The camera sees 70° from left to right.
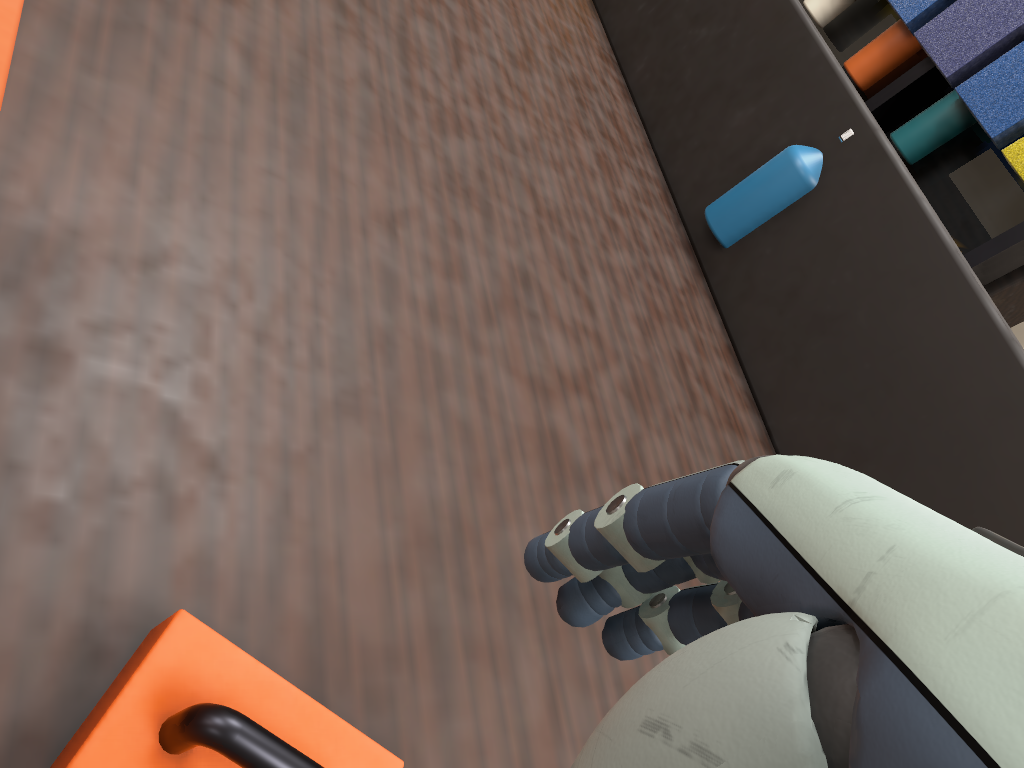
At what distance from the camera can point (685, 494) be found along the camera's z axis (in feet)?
0.428

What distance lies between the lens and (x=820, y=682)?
7.1cm

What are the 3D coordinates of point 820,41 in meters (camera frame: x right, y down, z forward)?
(0.482, -0.535, 1.132)

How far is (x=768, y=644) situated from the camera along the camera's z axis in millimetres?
75

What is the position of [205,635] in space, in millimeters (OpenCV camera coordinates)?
(-141, 116, 335)

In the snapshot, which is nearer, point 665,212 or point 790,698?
point 790,698

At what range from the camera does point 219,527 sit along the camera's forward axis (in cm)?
40.2

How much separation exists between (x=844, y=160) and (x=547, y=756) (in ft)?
3.048

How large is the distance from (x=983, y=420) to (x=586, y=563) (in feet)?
2.862

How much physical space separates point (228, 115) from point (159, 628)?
408mm

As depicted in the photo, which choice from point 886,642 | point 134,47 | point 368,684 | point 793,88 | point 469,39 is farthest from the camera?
point 793,88

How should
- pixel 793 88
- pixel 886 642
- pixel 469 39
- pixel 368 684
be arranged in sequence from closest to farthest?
pixel 886 642
pixel 368 684
pixel 469 39
pixel 793 88

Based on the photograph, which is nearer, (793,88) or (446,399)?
(446,399)

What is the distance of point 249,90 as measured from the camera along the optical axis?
608 mm

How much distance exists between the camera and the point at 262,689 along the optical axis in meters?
0.341

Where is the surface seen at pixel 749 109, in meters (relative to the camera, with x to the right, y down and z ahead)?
(0.392, -0.453, 1.196)

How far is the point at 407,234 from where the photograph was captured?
66.5 centimetres

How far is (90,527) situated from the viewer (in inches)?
14.03

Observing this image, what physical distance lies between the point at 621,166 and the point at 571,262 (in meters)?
0.379

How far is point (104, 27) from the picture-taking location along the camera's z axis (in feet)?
1.730

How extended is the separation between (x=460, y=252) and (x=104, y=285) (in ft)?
1.151

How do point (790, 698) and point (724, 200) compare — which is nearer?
point (790, 698)

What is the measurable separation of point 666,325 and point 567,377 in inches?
11.73
